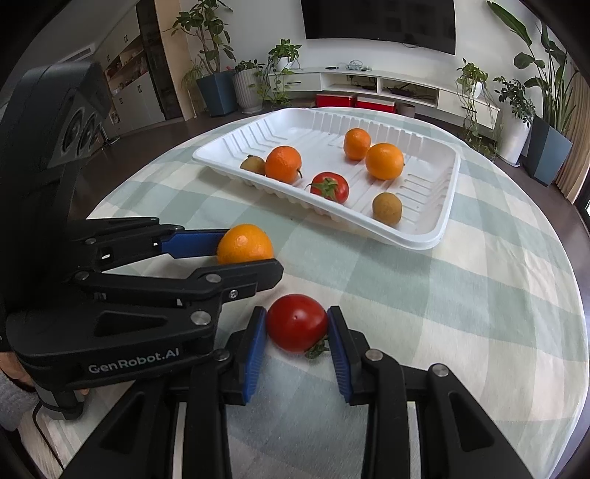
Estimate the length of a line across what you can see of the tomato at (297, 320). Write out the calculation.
Real size: about 3.1 cm
Endpoints: (296, 354), (298, 293)
Apparent size = sqrt((298 - 296)^2 + (354 - 293)^2) = 61 px
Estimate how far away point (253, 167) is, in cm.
20.7
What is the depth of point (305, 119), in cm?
30.9
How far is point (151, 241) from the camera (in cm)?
12.3
